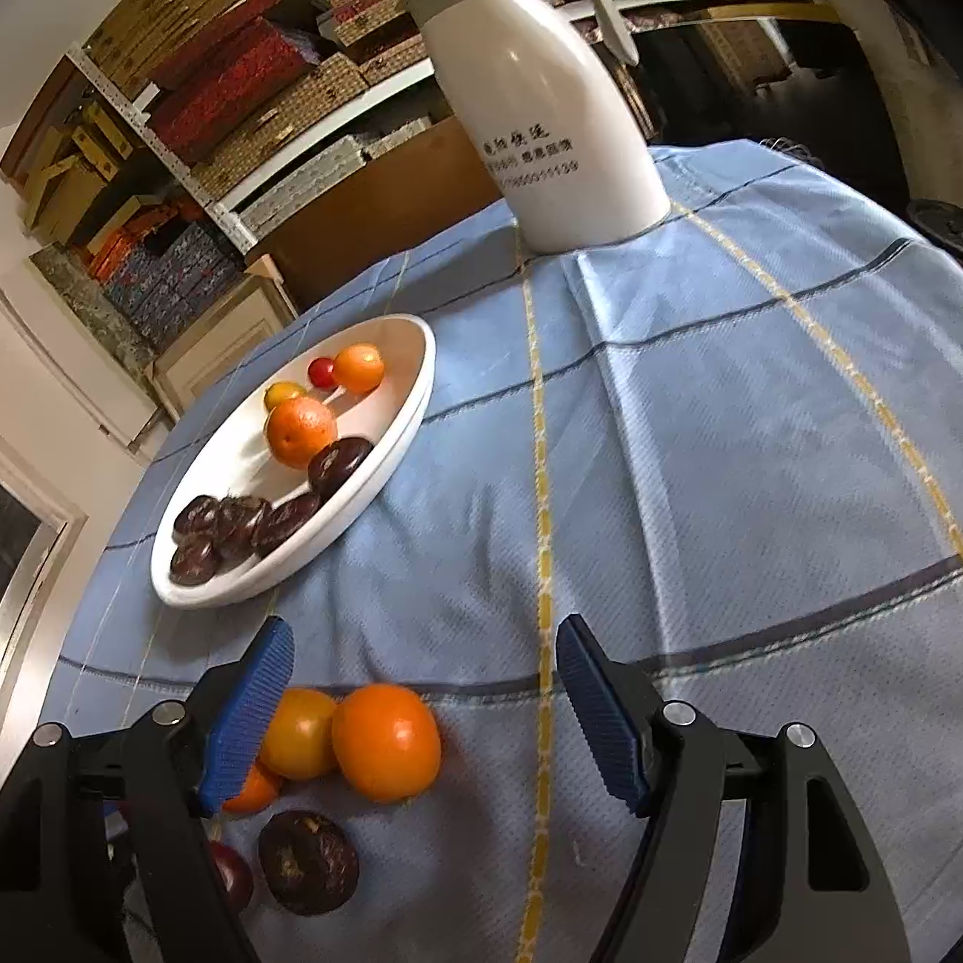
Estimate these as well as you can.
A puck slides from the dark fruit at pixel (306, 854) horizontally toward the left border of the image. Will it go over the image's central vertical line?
No.

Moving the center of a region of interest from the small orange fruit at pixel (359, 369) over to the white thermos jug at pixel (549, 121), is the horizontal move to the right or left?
Right.

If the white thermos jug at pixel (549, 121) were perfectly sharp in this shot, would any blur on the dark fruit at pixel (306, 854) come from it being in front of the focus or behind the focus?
In front of the focus.

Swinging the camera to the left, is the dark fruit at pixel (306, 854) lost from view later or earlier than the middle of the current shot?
Later.

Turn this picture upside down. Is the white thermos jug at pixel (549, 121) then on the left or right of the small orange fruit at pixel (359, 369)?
Left.

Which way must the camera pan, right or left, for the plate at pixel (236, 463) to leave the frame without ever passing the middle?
Right.

